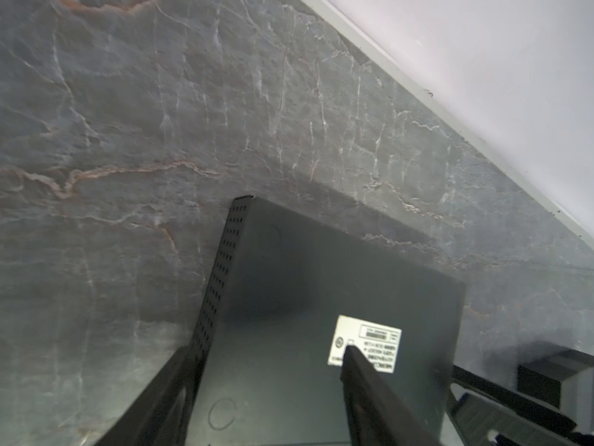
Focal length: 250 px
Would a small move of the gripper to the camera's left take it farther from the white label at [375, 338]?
Yes.

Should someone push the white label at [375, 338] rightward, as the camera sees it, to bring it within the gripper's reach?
No.

